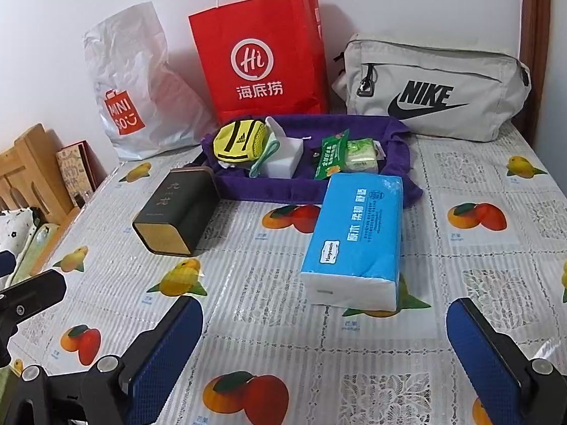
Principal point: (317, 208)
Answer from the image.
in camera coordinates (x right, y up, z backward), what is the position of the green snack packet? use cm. 1.3, 9.1, -48.4
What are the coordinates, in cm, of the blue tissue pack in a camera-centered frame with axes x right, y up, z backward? 3.1, -2.4, -29.5
